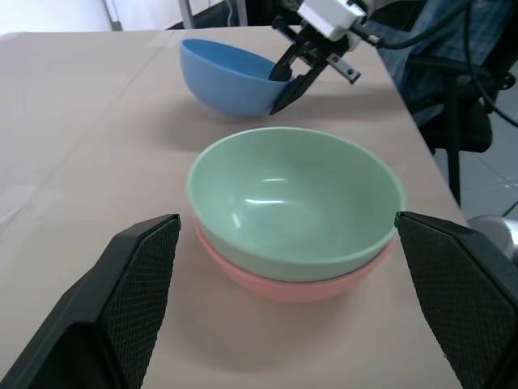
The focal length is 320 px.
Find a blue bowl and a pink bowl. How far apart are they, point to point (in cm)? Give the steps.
Blue bowl: at (227, 76), depth ~ 30.4 cm
Pink bowl: at (279, 291), depth ~ 17.7 cm
Difference in the image plane ~ 17.2 cm
Depth difference = 30.4 - 17.7 = 12.7 cm
Distance = sqrt(difference in the image plane**2 + depth difference**2) = sqrt(17.2**2 + 12.7**2) = 21.4 cm
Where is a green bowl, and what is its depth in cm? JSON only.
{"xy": [295, 204], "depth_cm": 27.4}
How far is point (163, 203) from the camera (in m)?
0.287
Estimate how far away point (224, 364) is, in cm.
18.7
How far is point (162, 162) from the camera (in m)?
0.334
